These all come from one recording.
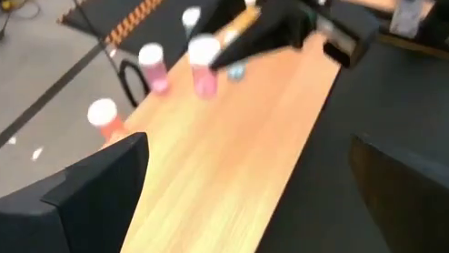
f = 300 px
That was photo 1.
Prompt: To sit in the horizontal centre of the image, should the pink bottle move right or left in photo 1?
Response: right

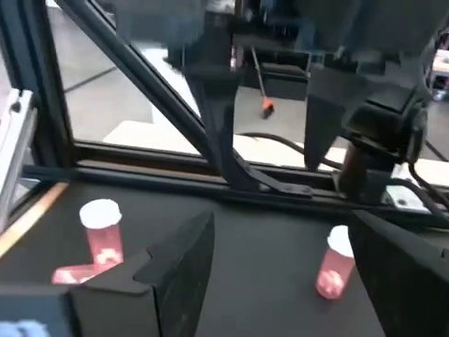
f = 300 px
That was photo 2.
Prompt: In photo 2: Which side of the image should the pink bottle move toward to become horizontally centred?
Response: right

